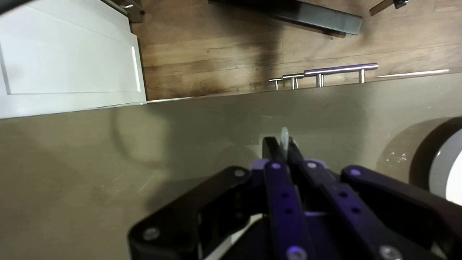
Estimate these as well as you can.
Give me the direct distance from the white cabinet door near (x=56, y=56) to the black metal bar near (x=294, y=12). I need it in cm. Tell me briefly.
The distance is about 92.0 centimetres.
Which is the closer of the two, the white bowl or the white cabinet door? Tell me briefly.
The white bowl, by the look of it.
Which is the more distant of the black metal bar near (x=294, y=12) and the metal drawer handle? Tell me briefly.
My answer is the black metal bar.
